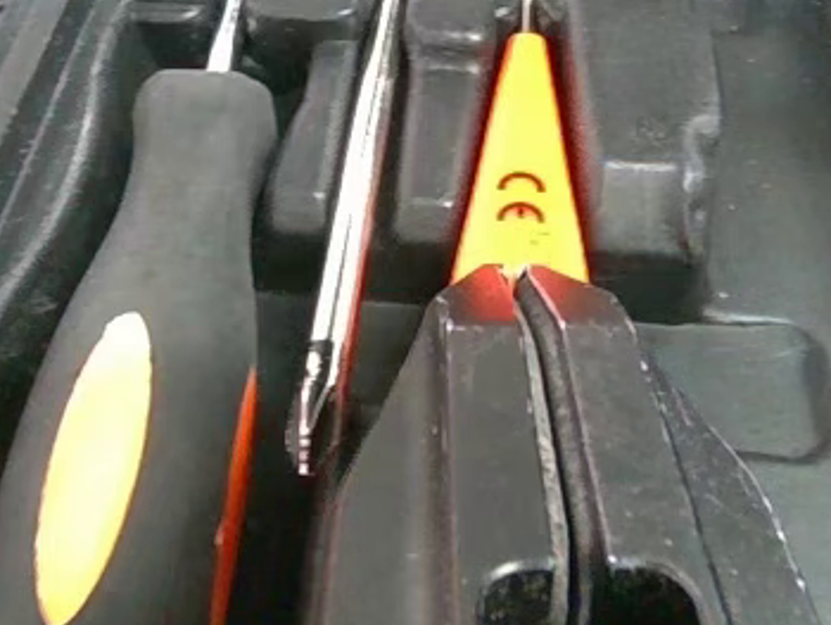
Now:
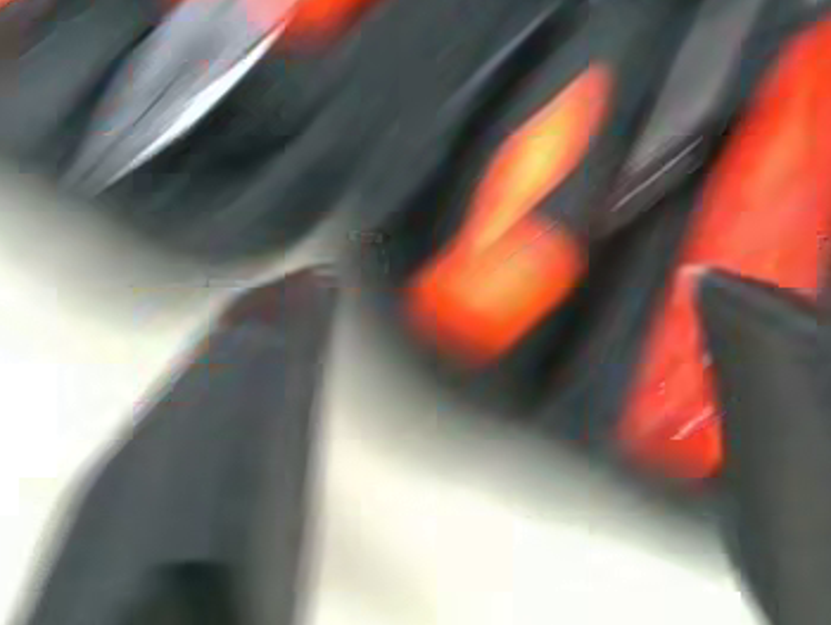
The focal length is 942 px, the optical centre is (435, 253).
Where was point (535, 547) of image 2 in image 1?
out of view
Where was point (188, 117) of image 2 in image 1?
out of view
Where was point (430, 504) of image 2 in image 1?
out of view
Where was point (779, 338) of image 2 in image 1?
on the gripper
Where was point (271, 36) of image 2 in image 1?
out of view
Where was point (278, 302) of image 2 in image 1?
on the gripper
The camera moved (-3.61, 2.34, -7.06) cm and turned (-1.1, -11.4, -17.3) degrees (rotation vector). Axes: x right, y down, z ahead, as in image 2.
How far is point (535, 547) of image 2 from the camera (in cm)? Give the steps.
Match in image 1: out of view, so can't triangulate
Depth by eye ≈ 14.3 cm
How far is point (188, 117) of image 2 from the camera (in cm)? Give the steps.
Match in image 1: out of view, so can't triangulate
Depth by eye ≈ 16.6 cm
